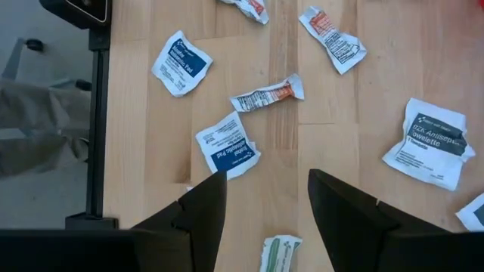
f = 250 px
By how much should the gripper move forward to bring its tips level with the red-marked slip? Use a full sentence. The gripper's remaining advance to be level with the red-marked slip is 108 millimetres.
By how much should the gripper move forward to bring its tips level with the blue-printed square? Use a full sentence. The gripper's remaining advance to be level with the blue-printed square is 99 millimetres.
By how much should the gripper move forward to bring its tips level with the green wrapper? Use a full sentence. The gripper's remaining advance to be level with the green wrapper is 56 millimetres.
